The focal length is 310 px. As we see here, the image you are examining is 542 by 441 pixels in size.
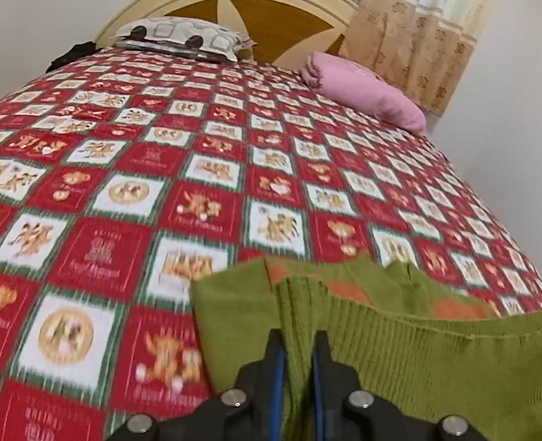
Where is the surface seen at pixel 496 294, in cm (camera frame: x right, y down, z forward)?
(33.6, 10.0, 35.8)

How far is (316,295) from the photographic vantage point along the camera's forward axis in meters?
0.126

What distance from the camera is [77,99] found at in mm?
460

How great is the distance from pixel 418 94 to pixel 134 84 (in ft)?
3.913

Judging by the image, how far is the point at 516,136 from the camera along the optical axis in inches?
47.90

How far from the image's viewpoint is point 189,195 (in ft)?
0.997

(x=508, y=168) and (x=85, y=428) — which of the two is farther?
(x=508, y=168)

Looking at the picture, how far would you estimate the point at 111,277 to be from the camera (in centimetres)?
20.8

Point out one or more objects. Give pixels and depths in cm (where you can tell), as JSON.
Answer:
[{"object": "pink pillow", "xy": [366, 89], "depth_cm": 91.5}, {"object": "patterned pillow", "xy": [176, 34], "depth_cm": 87.2}, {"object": "small green knit sweater", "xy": [456, 362]}]

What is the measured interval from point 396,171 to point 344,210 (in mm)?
276

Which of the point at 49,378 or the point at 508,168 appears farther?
the point at 508,168

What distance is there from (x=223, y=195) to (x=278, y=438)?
279mm

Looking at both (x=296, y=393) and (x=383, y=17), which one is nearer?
(x=296, y=393)

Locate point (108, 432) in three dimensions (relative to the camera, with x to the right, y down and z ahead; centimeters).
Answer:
(-9.5, 11.2, 12.3)

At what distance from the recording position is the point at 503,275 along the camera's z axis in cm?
41.5

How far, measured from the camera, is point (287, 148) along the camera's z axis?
0.486m

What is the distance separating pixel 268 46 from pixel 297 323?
4.151 ft

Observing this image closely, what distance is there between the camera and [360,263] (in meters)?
0.288
